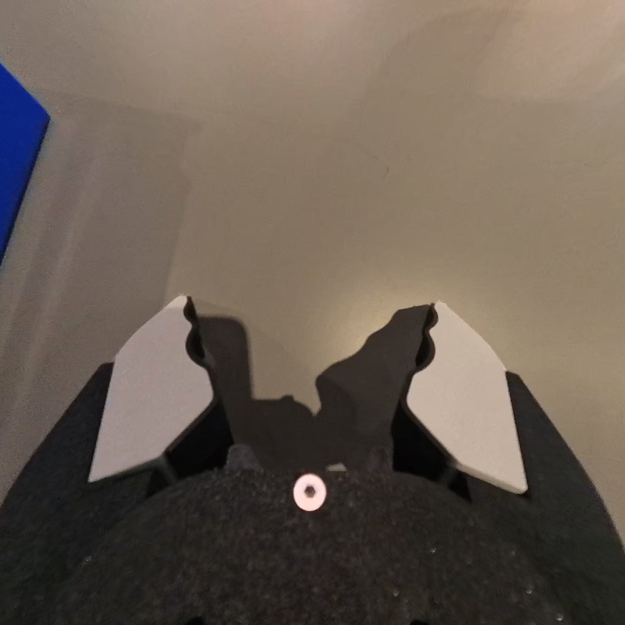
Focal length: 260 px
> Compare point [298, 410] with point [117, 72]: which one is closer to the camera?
The closer one is point [298, 410].
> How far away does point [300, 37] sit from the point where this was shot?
About 0.159 m.
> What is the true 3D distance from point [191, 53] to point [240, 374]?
About 0.191 m.
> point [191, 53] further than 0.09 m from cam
Yep.
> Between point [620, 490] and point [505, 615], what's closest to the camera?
Point [505, 615], I think.
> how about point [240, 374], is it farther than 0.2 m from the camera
Nope.
